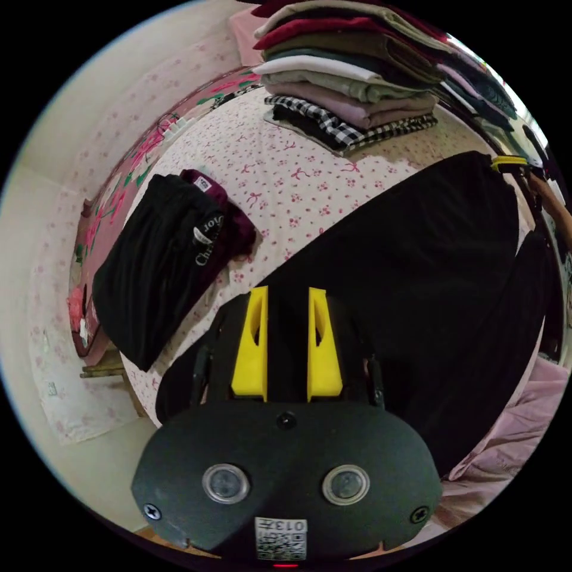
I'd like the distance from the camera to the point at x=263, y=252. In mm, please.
About 260 millimetres.
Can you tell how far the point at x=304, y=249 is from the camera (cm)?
About 23 centimetres.
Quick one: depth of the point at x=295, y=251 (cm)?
About 25 centimetres.
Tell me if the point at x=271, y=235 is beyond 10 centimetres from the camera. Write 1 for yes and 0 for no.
1
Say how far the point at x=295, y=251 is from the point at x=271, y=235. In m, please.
About 0.05 metres.
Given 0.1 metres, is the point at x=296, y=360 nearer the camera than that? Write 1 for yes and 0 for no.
0
